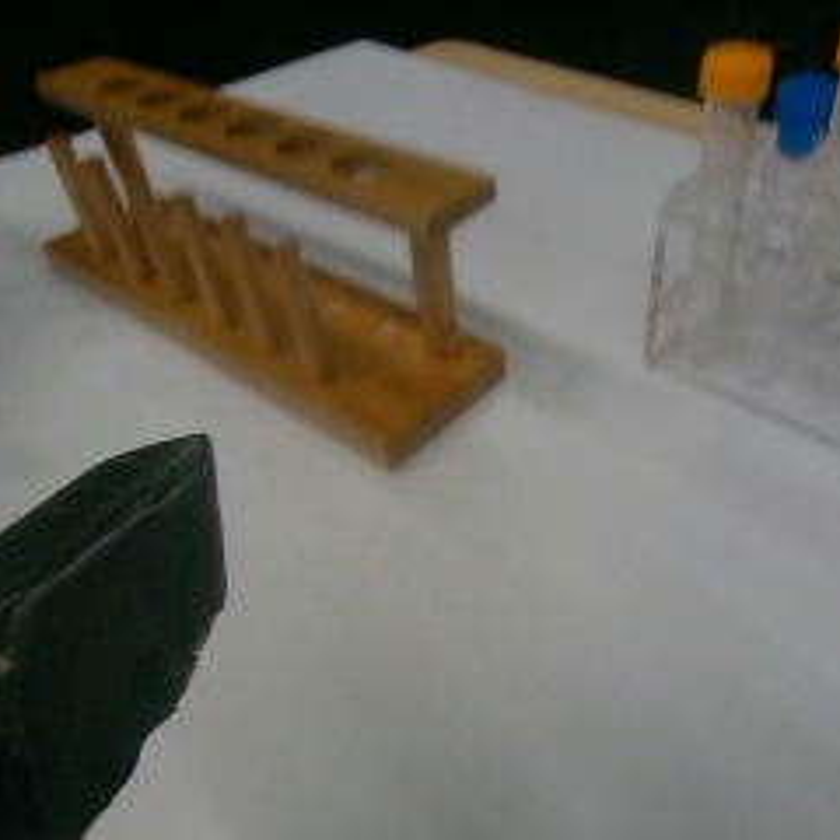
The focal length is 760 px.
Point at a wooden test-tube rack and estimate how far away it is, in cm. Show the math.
Pixel: (369, 358)
Endpoints: (225, 367), (305, 120)
Size in the image = √((305 - 225)² + (367 - 120)²) = 260 px
Real size ≈ 10.0 cm
Depth = focal length · real size / size in the image = 760 · 10.0 / 260 = 29.2 cm
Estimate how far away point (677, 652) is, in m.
0.217
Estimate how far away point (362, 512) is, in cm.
25.9
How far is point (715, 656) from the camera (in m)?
0.216
